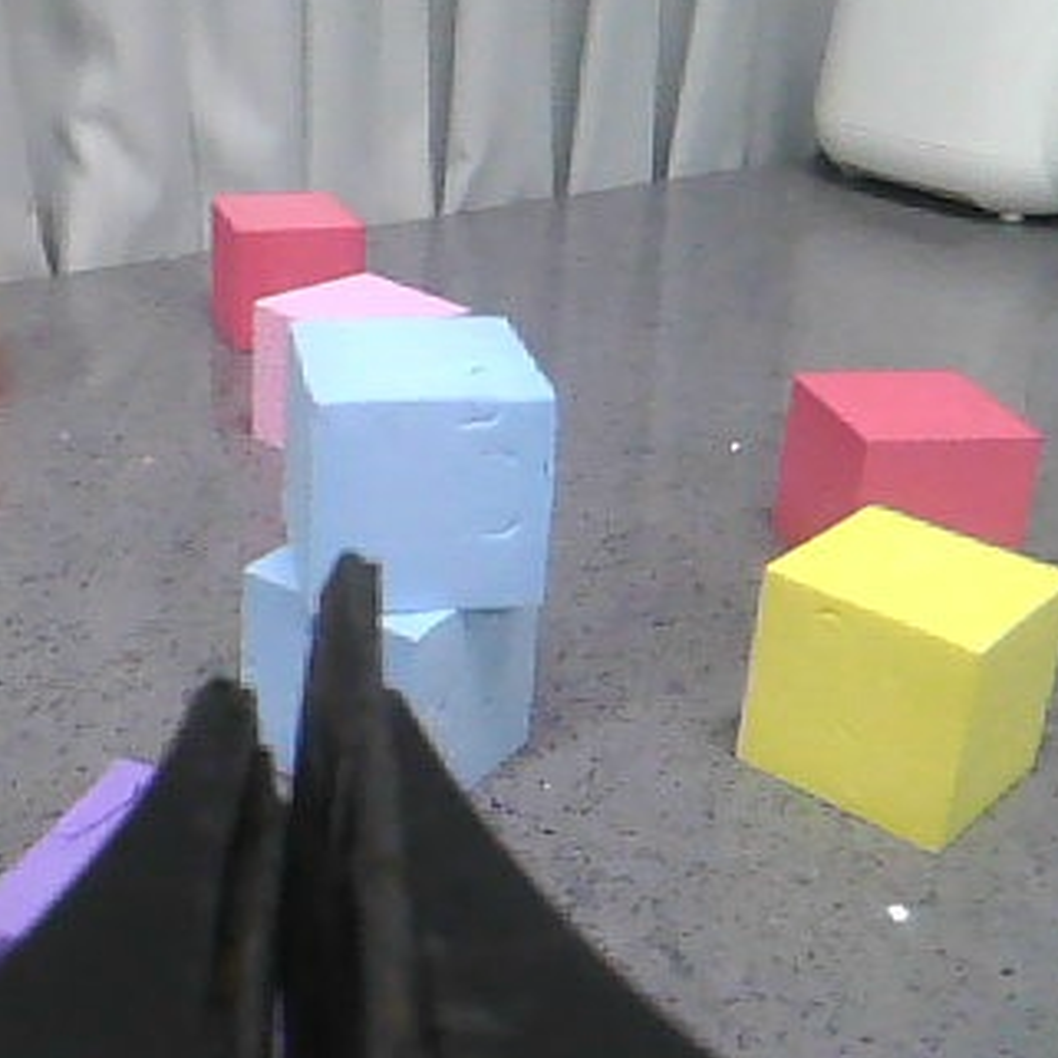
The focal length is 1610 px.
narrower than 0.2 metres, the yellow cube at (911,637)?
Yes
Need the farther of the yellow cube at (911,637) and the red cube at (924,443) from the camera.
The red cube
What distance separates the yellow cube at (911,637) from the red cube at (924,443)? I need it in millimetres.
~132 millimetres
